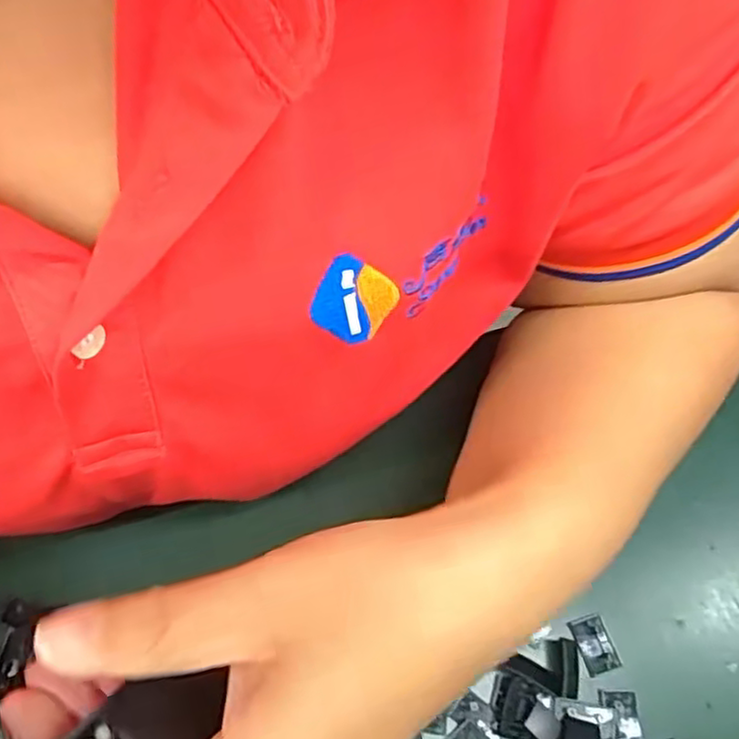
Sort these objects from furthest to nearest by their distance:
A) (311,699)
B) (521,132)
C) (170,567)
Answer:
(170,567)
(521,132)
(311,699)

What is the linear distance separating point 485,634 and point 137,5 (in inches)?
6.81

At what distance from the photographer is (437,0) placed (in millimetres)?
166

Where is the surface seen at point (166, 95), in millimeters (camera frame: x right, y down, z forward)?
(-48, -63, 162)

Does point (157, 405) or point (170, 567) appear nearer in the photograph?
point (157, 405)

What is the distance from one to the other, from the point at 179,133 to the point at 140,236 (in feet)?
0.088

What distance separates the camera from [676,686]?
0.318 meters

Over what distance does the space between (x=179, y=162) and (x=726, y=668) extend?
0.324 metres

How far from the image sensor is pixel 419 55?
17.2 cm

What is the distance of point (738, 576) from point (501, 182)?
0.244 metres

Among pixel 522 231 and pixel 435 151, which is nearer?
pixel 435 151

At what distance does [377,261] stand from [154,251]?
6.6 centimetres

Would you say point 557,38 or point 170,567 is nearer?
point 557,38

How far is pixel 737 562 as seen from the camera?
347 millimetres

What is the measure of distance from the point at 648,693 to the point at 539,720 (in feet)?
0.176

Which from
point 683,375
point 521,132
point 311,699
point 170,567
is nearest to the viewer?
point 311,699

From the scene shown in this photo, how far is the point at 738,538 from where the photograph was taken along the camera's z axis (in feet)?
1.163

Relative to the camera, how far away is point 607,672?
0.317 meters

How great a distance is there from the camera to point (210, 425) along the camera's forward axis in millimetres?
218

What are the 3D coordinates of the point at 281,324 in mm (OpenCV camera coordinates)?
(-27, -13, 207)

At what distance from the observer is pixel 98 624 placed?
0.157 metres

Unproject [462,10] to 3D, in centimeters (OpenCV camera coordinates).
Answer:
(2.0, -8.0, 16.6)

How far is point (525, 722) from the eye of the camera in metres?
0.298
